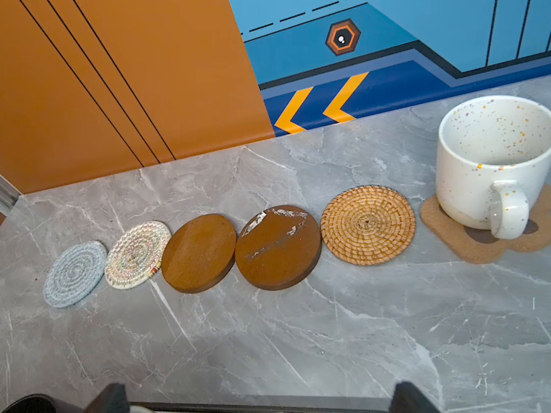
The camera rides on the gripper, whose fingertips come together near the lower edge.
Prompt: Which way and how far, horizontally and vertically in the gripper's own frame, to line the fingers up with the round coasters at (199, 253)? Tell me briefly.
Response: Go 8 cm left and 16 cm down.

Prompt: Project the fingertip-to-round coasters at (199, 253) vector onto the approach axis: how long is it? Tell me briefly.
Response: 31 cm.

